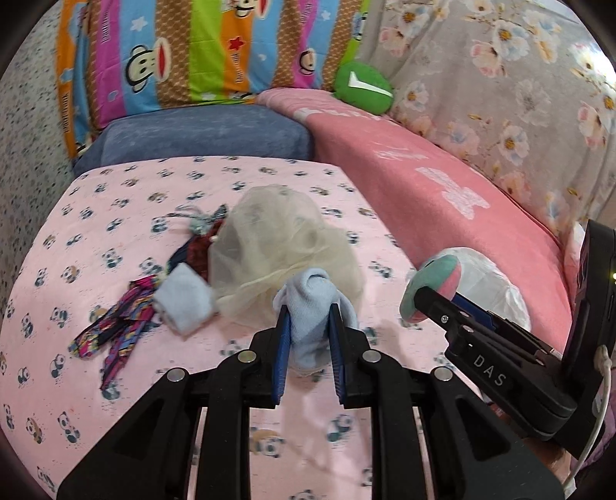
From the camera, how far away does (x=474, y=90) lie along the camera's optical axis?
2.289 feet

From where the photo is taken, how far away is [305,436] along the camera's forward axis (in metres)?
0.16

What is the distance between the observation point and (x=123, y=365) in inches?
6.27

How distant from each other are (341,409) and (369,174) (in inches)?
23.00

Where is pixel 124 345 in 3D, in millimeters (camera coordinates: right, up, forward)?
(-182, -95, 166)

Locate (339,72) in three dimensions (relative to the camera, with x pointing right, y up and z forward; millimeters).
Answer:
(172, 986, 1044)

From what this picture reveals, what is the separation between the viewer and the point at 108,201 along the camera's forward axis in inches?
12.05

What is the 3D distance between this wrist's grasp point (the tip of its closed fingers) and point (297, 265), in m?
0.04

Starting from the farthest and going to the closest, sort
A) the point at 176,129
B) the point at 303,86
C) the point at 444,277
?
the point at 303,86, the point at 176,129, the point at 444,277

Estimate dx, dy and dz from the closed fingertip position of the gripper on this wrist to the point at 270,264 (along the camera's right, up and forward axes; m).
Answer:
(-0.026, 0.025, 0.029)

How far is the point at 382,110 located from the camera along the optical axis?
1.14 meters

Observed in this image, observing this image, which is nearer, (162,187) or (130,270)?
(130,270)

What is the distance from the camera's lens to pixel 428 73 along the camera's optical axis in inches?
32.93

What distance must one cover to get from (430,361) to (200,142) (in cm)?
71.1

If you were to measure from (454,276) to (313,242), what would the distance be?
0.11 m

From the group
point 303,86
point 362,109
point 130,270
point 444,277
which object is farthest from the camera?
point 362,109

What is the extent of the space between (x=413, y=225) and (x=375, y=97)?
3.099 ft

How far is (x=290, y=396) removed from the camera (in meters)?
0.19

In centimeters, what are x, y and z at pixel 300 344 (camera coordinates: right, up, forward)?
(-0.4, -4.8, 11.3)

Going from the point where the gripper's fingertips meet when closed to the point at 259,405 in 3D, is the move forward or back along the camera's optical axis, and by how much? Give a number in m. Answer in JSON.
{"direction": "back", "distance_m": 0.066}

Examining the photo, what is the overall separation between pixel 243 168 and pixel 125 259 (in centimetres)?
29.9

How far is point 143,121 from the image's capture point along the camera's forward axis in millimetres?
576

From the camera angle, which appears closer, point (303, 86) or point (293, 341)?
point (293, 341)

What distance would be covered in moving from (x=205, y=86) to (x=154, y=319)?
940mm

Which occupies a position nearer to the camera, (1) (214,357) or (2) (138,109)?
(1) (214,357)

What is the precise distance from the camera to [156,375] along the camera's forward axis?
16.8 centimetres

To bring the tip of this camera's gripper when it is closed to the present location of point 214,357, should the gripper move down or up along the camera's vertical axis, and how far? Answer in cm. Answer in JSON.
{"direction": "down", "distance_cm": 7.0}
